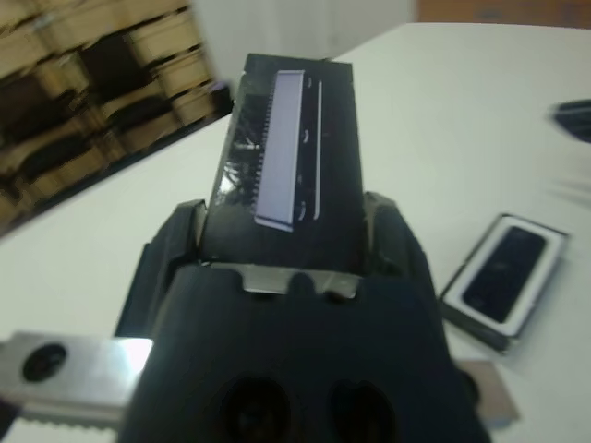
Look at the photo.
distance from the box seen at 461,305 to the spot at pixel 327,309? Round it. Tell me briefly.

Roughly 17cm in a straight line.

Okay, the spot at pixel 533,291 versus the spot at pixel 212,69: which one's closer to the camera? Tell me briefly.

The spot at pixel 533,291, it seems.

Estimate the camera's range to the box seen at 461,305. Round it. Tell me briefly.

I'd estimate 18cm.

Say the depth of the spot at pixel 400,139. Round it. Tell me briefly.

Close to 37cm.

Which sits closer to the camera, the spot at pixel 327,309 or the spot at pixel 98,173, in this frame? Tell me briefly.

That's the spot at pixel 327,309.

